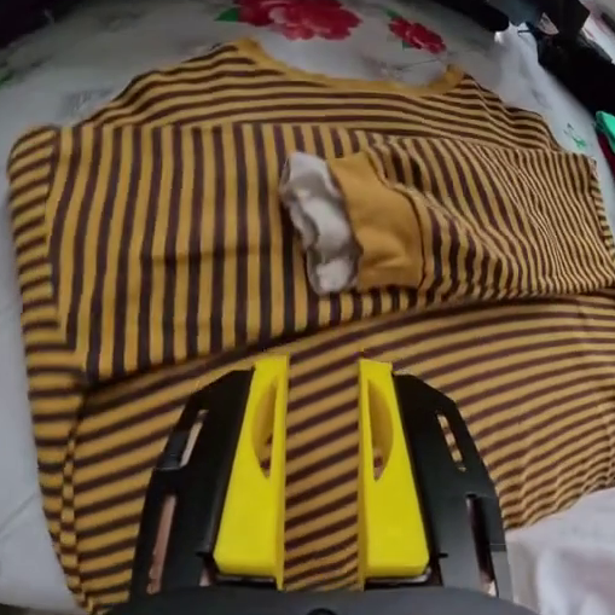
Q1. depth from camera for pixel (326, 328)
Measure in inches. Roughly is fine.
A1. 9

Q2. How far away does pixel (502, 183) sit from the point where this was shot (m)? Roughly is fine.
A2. 0.28

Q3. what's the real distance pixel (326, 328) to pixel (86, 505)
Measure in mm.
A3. 201

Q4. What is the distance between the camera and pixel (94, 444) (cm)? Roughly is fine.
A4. 18

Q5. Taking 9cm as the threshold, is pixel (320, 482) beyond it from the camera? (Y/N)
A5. Y

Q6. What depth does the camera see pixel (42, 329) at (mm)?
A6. 172

